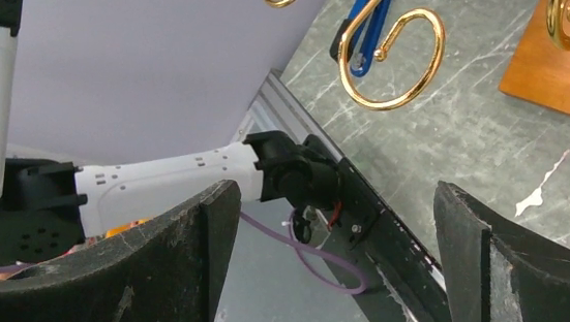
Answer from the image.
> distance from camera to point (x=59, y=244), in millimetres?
~469 millimetres
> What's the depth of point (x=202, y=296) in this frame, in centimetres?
~12.0 centimetres
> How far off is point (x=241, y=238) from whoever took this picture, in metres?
~0.817 metres
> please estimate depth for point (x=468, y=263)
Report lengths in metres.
~0.101 metres
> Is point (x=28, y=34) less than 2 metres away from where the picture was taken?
Yep
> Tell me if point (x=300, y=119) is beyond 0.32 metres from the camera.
Yep
